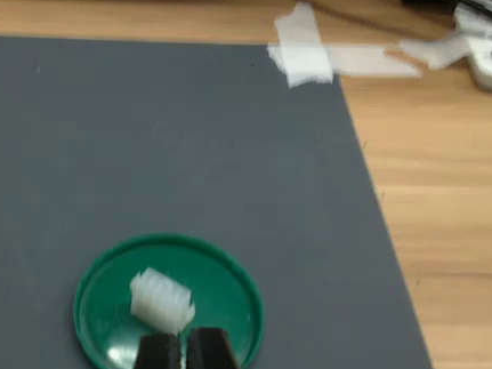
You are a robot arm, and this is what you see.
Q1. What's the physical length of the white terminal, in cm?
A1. 3.2

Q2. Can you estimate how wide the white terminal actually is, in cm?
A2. 2.3

